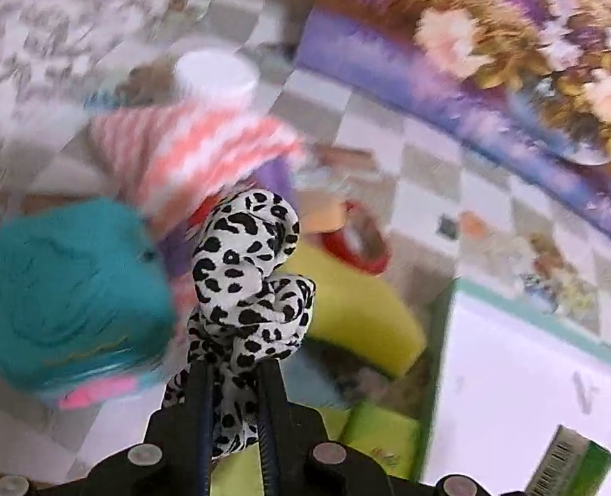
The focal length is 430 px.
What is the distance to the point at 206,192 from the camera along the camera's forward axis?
233mm

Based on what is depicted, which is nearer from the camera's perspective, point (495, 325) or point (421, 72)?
point (495, 325)

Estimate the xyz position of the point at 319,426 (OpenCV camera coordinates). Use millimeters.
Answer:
(4, 40, 92)

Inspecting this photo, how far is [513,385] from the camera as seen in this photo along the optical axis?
29.7 cm

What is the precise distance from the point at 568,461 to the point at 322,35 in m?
0.438

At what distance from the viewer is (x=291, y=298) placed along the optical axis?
0.129 metres

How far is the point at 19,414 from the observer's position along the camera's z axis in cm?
18.7

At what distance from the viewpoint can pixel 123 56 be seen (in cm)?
38.8

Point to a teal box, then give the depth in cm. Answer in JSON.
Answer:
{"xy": [70, 299], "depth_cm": 15.0}

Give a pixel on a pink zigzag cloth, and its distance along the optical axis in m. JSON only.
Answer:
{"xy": [196, 147], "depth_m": 0.211}

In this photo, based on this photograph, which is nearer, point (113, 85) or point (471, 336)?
point (471, 336)

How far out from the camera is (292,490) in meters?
0.072

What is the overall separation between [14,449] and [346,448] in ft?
0.670

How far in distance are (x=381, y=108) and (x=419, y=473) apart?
366 mm

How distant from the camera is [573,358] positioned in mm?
330

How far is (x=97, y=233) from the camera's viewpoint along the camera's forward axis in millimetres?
171

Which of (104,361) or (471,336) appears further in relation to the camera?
(471,336)

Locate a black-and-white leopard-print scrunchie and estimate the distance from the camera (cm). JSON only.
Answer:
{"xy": [247, 272], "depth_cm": 12.4}

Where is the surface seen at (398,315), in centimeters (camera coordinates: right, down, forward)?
(5.3, 3.8, 23.8)

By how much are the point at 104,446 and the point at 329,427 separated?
0.124m
